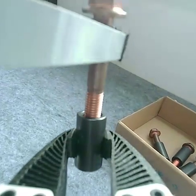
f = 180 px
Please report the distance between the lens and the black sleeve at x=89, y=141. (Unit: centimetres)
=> Close to 11.0 cm.
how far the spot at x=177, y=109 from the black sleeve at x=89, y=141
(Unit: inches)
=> Around 11.9 in, point to point.
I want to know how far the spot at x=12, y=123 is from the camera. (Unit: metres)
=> Depth: 0.322 m.
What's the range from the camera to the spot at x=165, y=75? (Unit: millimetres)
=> Approximately 493 mm.
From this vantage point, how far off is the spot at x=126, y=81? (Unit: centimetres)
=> Roughly 51.3 cm from the viewpoint.
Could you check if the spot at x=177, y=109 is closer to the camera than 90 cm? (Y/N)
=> Y
